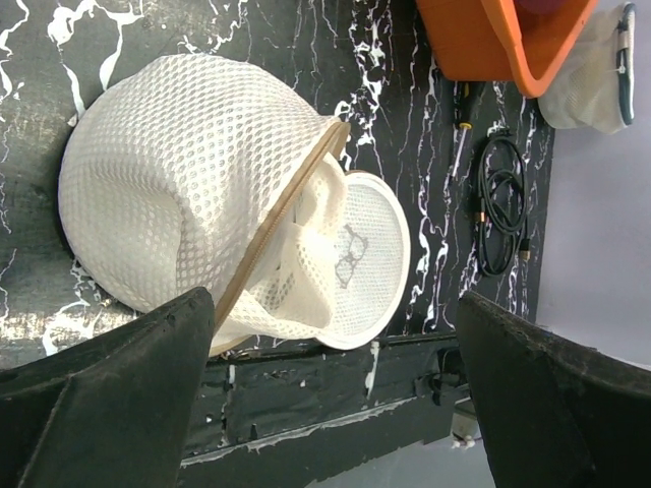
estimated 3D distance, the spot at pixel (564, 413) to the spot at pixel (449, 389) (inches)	19
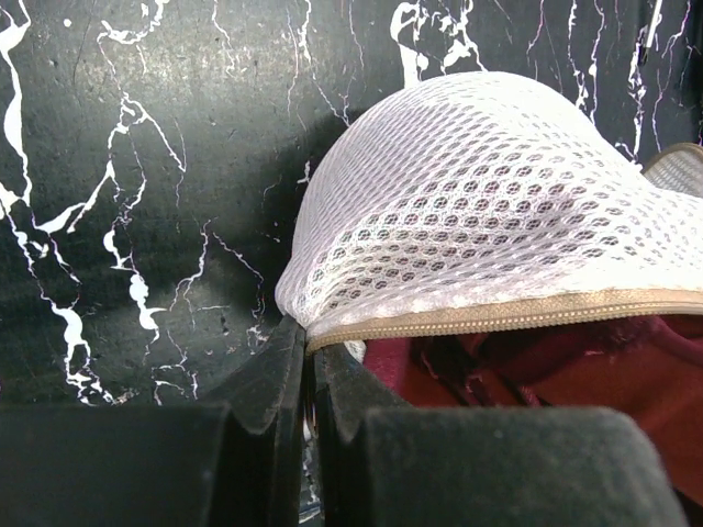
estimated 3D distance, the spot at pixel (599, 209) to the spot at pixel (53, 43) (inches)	8
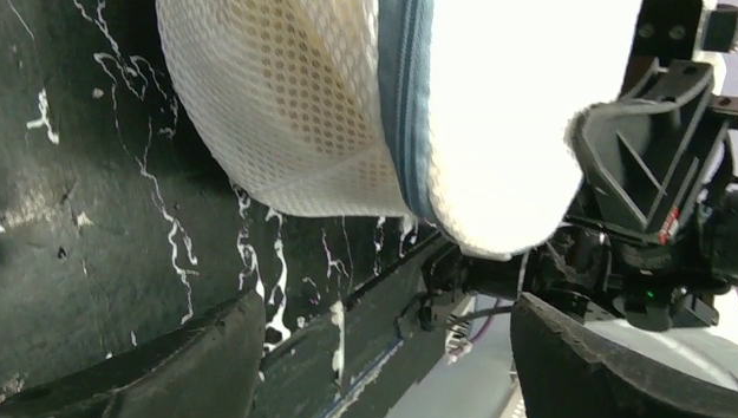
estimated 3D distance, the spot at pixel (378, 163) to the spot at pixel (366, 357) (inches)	10
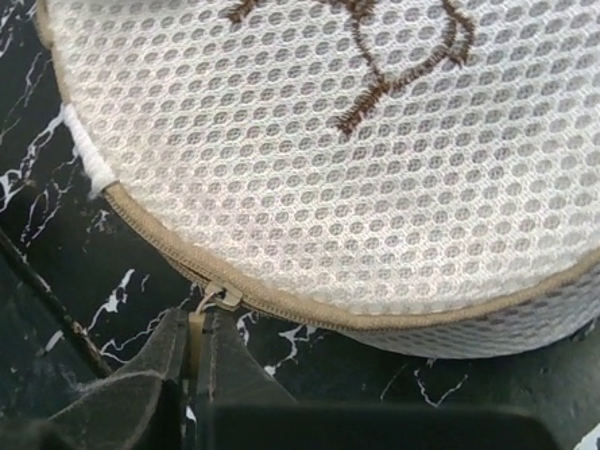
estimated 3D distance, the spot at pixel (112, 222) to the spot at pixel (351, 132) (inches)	8
